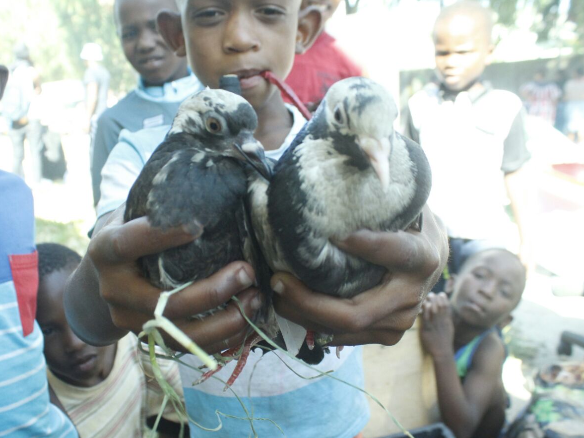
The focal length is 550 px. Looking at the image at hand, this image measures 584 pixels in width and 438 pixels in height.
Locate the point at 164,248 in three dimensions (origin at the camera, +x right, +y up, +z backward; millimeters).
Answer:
(-284, -66, -1216)

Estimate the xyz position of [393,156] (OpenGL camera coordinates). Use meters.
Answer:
(0.22, 0.14, -1.24)

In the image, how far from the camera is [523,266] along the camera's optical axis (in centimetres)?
335

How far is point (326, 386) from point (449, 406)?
135 cm

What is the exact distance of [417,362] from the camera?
288 cm

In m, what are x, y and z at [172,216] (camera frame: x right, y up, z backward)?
(-0.26, 0.01, -1.18)

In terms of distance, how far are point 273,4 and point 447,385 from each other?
6.66 ft

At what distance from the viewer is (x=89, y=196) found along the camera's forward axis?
34.1ft

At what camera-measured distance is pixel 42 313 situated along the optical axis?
235 centimetres

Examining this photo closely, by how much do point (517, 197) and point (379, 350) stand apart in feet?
6.40

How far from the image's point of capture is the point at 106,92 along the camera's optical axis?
11.0 m

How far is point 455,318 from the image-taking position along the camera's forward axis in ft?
10.5

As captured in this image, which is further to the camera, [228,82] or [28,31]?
[28,31]

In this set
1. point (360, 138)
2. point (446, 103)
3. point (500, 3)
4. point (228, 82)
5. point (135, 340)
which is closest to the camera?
point (360, 138)

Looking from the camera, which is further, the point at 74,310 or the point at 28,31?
the point at 28,31

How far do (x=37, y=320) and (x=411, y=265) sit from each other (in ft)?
5.85

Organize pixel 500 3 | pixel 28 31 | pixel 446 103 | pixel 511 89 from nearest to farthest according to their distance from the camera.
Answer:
1. pixel 446 103
2. pixel 500 3
3. pixel 511 89
4. pixel 28 31

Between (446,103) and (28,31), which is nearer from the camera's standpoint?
(446,103)

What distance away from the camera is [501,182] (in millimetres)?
4187

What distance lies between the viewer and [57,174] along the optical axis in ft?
39.4

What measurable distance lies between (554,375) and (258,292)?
106 inches

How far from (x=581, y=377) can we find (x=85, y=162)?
13018mm

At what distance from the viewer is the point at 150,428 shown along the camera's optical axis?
2.96 metres
